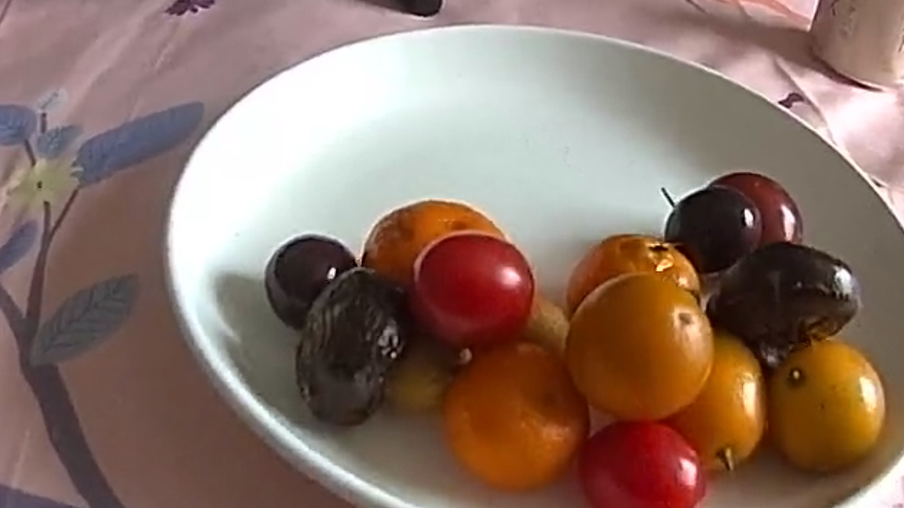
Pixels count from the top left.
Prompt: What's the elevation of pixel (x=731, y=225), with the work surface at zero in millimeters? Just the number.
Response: 46

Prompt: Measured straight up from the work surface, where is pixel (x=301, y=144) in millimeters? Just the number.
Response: 19

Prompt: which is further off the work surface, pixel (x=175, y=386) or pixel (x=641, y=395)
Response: pixel (x=641, y=395)

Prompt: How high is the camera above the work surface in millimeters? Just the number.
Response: 206

